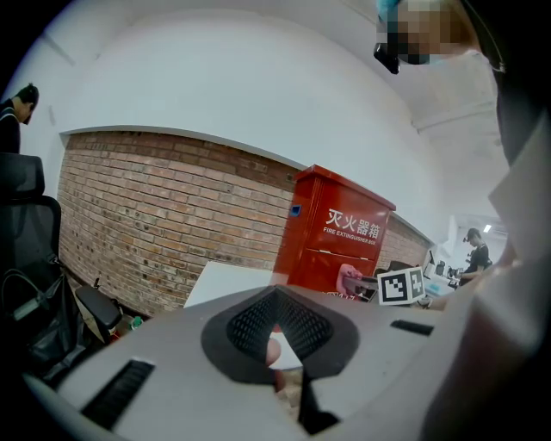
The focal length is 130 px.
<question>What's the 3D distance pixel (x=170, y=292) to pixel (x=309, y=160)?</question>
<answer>Best guess: 124.9 cm.</answer>
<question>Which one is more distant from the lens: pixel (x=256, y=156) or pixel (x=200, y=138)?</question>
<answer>Looks like pixel (x=256, y=156).</answer>
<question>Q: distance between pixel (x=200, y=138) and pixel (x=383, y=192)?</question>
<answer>It's about 135.9 cm.</answer>
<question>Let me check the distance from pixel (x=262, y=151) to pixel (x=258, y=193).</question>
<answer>Estimated: 24.5 cm.</answer>
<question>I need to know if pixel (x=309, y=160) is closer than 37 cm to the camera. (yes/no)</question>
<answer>No.</answer>
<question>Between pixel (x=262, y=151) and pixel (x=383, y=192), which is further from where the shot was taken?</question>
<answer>The more distant is pixel (x=383, y=192).</answer>
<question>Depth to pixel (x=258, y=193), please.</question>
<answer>Its depth is about 77.4 cm.</answer>
